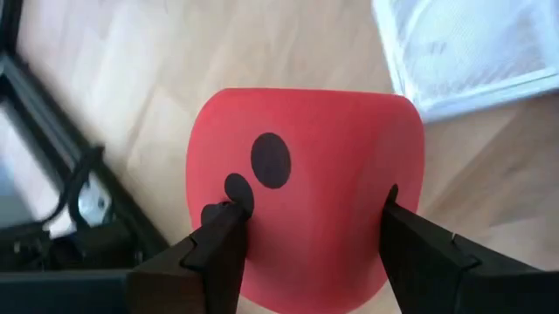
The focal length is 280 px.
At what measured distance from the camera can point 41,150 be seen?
15.16 inches

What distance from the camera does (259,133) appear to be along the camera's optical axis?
0.09m

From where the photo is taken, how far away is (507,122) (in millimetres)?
143

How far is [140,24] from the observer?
28.0 cm

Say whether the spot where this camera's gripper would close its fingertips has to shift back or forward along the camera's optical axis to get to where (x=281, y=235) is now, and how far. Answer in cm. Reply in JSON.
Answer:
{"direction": "back", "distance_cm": 2.1}

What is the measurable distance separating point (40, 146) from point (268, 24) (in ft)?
1.24

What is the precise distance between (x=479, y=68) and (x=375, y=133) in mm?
105

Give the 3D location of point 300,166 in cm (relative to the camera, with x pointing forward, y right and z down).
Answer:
(8.1, 0.5, 0.2)

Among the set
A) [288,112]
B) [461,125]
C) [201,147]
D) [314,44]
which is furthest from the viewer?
[314,44]

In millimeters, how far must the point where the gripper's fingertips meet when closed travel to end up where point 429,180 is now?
93

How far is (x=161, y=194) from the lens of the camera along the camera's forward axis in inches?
11.36

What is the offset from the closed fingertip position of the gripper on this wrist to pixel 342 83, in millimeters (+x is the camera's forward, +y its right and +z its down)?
(74, 30, -69)

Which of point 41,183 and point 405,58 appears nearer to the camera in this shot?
point 405,58

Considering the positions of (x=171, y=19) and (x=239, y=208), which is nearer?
(x=239, y=208)

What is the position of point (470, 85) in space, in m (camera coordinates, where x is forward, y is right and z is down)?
(0.149, 0.100, -0.040)

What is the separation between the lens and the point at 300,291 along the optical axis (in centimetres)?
9.1

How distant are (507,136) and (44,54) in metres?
0.52

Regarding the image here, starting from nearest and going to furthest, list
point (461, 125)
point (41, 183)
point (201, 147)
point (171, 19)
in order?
point (201, 147) < point (461, 125) < point (171, 19) < point (41, 183)

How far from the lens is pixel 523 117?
139 millimetres

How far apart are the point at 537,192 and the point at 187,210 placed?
0.839 feet

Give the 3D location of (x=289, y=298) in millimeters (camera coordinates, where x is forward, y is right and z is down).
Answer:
(95, 3, 47)

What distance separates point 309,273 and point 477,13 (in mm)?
155

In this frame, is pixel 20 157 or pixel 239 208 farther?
pixel 20 157

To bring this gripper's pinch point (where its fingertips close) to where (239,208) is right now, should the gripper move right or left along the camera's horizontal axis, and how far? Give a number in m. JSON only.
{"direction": "left", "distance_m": 0.024}

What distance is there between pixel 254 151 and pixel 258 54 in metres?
0.15

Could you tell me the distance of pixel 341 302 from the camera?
9.3 cm

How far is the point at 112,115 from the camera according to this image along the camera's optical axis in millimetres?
320
